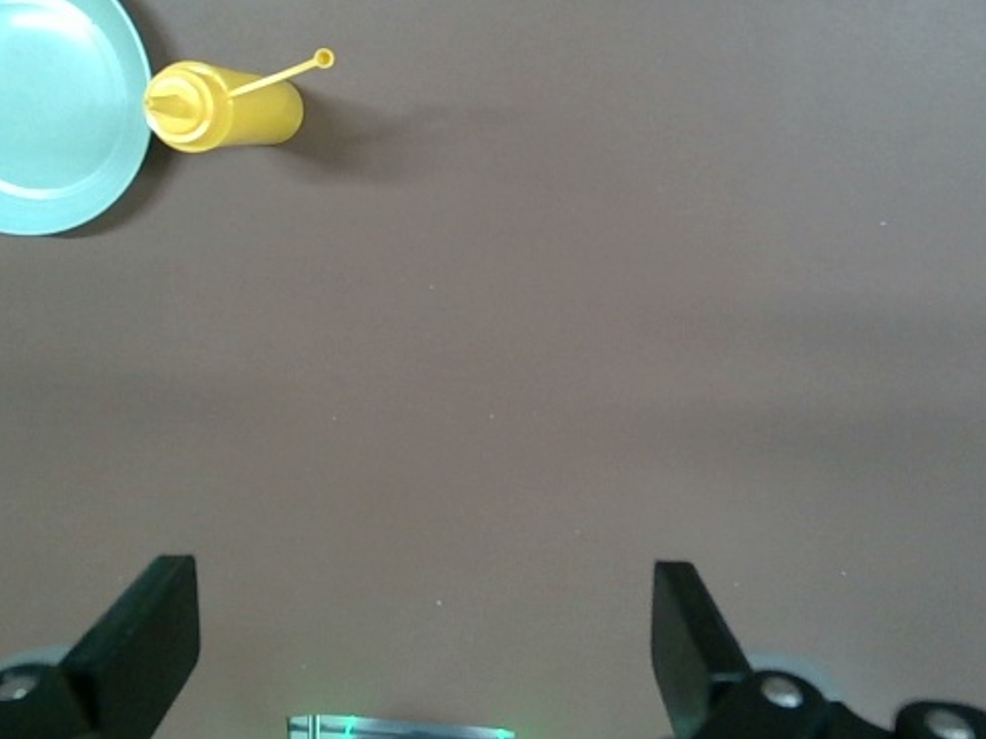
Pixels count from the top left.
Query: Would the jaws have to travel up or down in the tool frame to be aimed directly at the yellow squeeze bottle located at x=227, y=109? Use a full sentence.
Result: In gripper coordinates, pointing straight at the yellow squeeze bottle located at x=227, y=109 requires the gripper to move up.
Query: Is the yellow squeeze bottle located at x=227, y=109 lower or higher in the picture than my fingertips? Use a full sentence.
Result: The yellow squeeze bottle located at x=227, y=109 is higher in the picture.
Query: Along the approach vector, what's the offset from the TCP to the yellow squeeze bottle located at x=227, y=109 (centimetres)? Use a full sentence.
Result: In the pointing direction, the distance still to close between the jaws and the yellow squeeze bottle located at x=227, y=109 is 27 centimetres.
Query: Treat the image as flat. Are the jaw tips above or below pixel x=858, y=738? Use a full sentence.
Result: In the image, the jaw tips are above pixel x=858, y=738.
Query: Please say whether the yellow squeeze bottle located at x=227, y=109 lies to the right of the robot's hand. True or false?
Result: false
